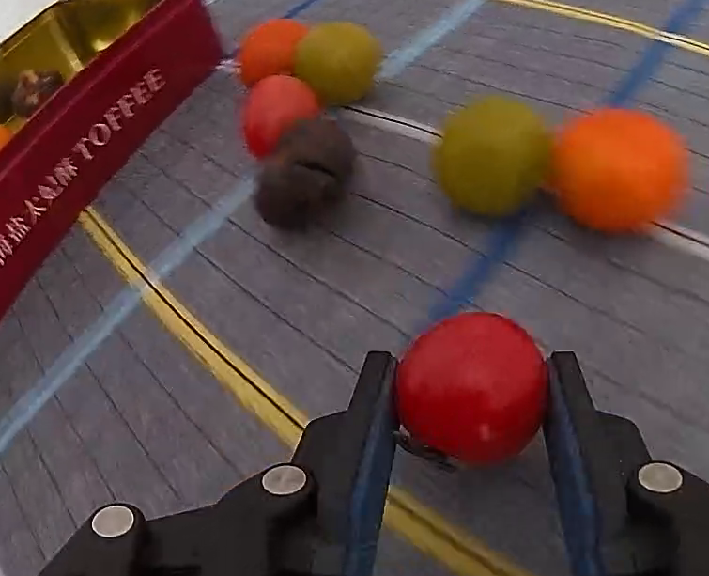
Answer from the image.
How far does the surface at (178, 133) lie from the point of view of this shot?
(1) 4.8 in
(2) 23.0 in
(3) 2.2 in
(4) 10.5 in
(4) 10.5 in
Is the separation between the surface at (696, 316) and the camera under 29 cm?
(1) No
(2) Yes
(2) Yes
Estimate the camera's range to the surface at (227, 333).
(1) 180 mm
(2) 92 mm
(1) 180 mm
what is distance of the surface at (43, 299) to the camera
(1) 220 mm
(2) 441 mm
(1) 220 mm
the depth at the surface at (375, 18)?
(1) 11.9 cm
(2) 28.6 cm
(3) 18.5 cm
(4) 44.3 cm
(2) 28.6 cm
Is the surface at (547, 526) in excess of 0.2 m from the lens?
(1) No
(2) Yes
(1) No
